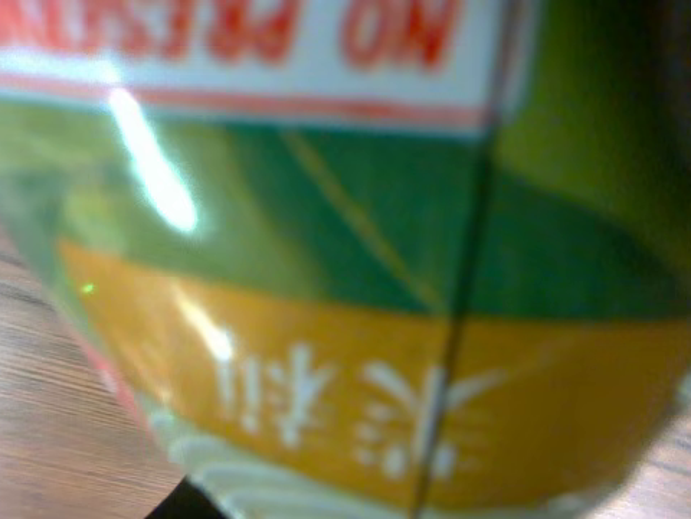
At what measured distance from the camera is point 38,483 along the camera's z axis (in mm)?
145

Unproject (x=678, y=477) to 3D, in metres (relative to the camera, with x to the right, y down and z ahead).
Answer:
(0.095, 0.063, 0.140)

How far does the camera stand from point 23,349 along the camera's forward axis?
10.8 centimetres

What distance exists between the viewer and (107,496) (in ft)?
0.489

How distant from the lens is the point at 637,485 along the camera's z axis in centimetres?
14.4

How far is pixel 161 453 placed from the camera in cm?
13.4

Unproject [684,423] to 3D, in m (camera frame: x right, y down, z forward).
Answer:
(0.086, 0.042, 0.125)

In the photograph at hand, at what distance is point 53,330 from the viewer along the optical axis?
0.339 feet

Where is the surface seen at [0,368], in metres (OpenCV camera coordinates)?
(-0.087, 0.028, 0.112)

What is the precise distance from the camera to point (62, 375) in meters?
0.113

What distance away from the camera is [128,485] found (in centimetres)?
14.5

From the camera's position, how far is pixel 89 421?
0.408ft
